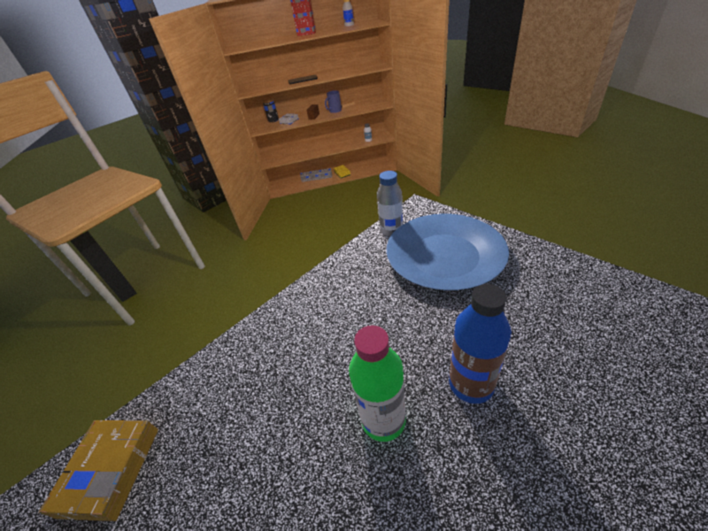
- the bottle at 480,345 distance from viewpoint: 33.3 cm
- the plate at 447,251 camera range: 60.3 cm
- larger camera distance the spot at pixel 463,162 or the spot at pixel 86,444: the spot at pixel 463,162
